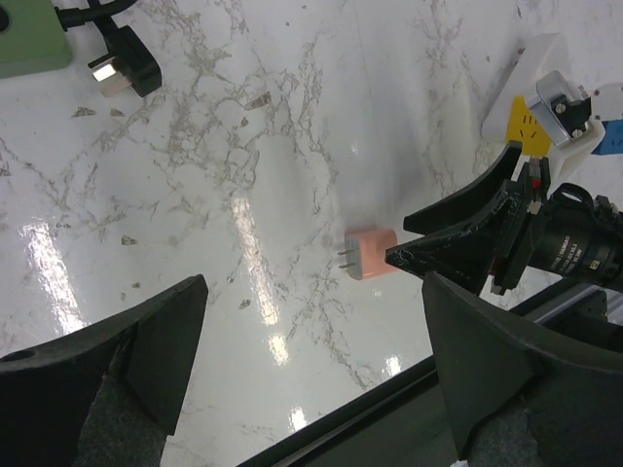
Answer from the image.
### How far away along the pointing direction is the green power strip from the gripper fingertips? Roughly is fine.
roughly 140 millimeters

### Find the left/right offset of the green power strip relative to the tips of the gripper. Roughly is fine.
158 millimeters left

